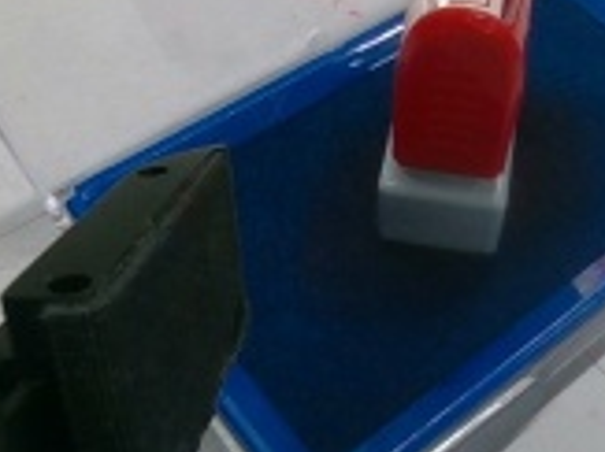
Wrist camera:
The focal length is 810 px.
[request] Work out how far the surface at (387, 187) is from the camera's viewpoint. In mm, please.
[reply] 149 mm.
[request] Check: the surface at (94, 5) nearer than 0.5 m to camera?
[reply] Yes.
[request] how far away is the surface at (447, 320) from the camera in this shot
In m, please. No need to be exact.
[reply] 0.15 m.
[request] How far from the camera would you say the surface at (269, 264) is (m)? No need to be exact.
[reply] 0.16 m.
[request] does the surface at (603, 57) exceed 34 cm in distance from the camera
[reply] No.
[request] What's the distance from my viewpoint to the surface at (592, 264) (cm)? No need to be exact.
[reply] 15 cm.
